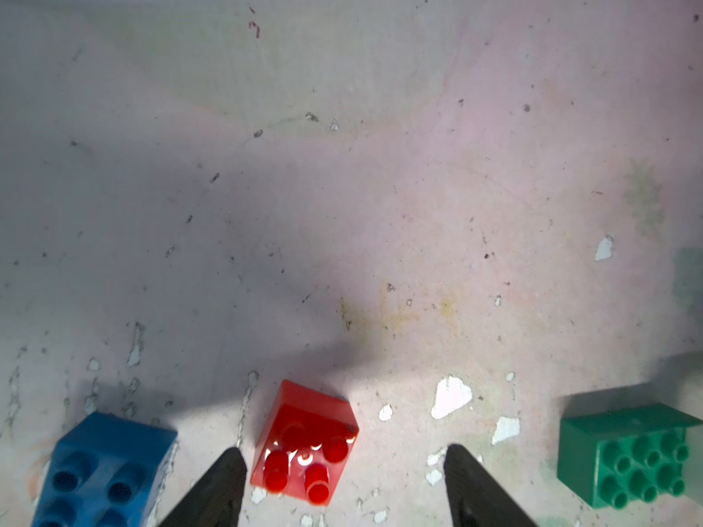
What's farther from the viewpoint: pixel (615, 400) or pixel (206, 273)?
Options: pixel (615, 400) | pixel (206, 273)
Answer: pixel (615, 400)
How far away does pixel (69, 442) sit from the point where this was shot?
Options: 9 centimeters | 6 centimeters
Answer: 9 centimeters
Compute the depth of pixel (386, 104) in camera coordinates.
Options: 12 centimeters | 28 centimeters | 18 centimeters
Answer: 12 centimeters
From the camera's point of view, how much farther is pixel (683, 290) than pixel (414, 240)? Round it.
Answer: 3 centimeters
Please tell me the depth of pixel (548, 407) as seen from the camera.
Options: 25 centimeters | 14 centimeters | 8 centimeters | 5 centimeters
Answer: 14 centimeters
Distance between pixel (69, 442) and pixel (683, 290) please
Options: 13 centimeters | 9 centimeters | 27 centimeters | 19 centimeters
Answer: 27 centimeters
